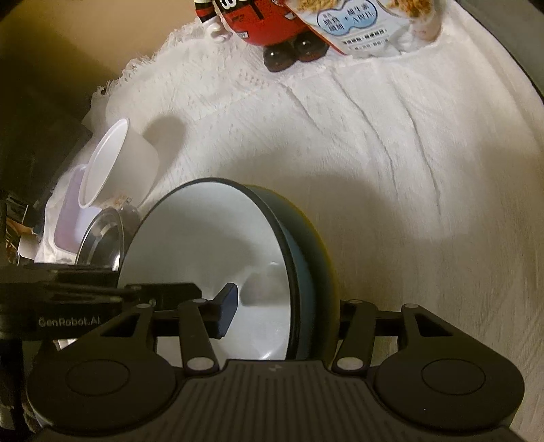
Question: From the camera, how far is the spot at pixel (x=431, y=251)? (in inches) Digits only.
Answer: 5.5

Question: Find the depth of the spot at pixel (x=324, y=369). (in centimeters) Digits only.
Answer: 5.3

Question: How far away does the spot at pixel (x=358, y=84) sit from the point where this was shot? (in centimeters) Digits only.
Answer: 21.1

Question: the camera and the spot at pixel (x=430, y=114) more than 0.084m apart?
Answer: yep

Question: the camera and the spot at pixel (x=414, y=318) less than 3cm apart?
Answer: nope

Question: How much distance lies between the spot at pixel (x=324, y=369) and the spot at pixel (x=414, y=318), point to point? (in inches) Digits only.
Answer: 1.6

